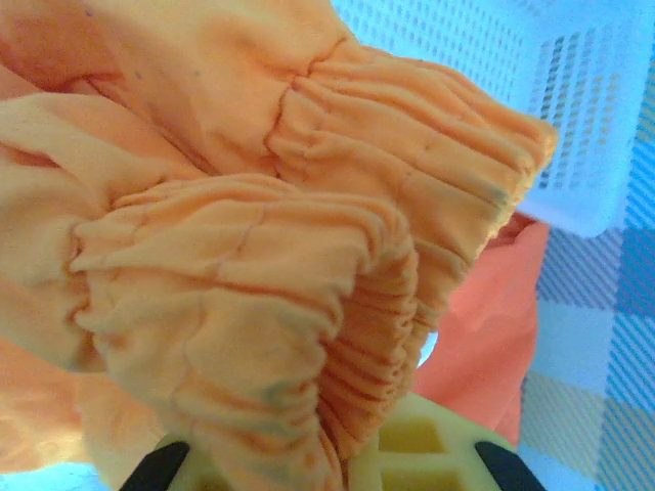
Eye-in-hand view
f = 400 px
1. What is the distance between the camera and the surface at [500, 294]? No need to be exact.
Around 31 cm.
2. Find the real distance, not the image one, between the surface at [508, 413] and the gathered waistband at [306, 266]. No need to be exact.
Roughly 35 cm in a straight line.
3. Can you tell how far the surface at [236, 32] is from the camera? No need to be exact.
Depth: 9 cm.
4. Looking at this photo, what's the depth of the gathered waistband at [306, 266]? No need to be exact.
Estimated at 6 cm.
